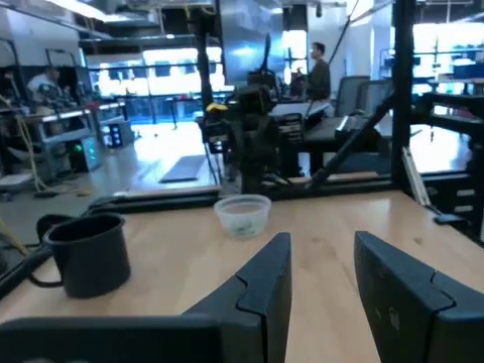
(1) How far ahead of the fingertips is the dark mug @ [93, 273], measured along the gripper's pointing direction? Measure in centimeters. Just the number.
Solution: 27.5
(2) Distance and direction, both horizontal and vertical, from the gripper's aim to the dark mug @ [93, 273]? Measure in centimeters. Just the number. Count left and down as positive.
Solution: (27.9, 20.9)
